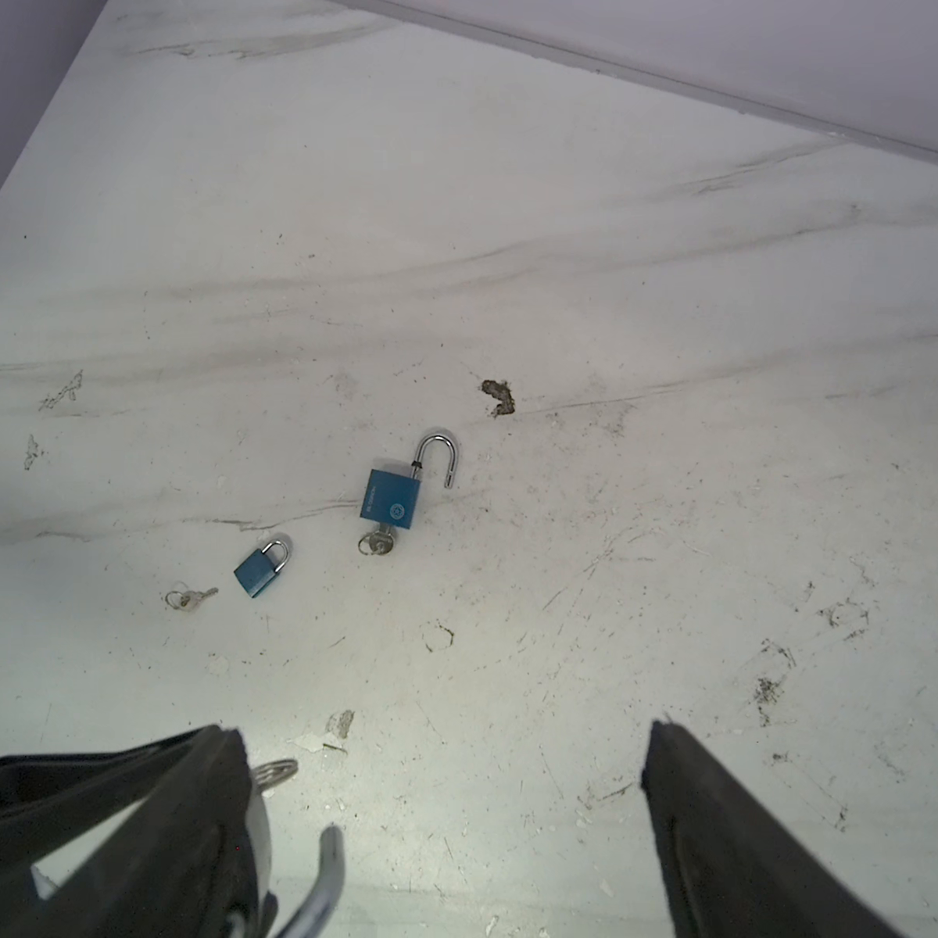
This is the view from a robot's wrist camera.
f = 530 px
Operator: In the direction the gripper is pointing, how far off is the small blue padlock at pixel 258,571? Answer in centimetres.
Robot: ~25.0 cm.
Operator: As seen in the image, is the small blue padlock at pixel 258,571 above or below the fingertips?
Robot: Above.
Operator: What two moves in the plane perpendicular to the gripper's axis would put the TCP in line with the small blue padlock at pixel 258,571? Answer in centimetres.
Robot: 13.0 cm left; 16.0 cm down.
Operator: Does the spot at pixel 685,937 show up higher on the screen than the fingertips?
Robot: No.
